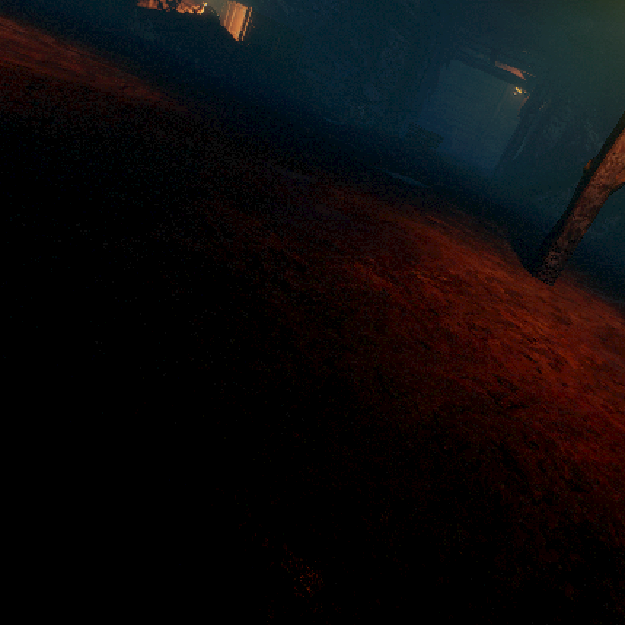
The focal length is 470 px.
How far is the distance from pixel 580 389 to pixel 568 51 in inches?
600

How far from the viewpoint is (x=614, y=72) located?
37.6 feet

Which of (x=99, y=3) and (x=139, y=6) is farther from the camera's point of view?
(x=99, y=3)

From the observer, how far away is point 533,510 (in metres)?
1.68

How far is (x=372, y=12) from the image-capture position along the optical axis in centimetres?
1549

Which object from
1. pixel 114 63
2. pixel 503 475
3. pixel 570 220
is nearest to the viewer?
pixel 503 475

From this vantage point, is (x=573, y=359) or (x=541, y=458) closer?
(x=541, y=458)

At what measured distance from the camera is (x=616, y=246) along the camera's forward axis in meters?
11.0

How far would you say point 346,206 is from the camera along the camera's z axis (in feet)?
14.9

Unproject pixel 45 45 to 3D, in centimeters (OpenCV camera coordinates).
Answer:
(-328, -334, 588)

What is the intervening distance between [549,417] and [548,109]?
16.1 metres

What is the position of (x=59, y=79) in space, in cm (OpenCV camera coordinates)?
(-217, -203, 410)

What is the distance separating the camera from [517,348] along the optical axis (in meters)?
3.03

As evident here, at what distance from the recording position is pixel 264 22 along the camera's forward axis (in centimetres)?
1326

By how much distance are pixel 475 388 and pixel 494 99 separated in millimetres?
24451

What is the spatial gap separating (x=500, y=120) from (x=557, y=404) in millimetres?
24755

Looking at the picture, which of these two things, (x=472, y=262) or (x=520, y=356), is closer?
(x=520, y=356)

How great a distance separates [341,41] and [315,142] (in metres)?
10.8

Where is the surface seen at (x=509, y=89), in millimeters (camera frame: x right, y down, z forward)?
(9991, -11302, 21831)

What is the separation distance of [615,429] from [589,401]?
25 centimetres

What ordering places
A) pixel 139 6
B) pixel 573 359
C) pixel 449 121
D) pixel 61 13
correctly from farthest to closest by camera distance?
1. pixel 449 121
2. pixel 139 6
3. pixel 61 13
4. pixel 573 359

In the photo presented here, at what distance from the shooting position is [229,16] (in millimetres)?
13814

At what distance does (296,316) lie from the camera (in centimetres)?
221
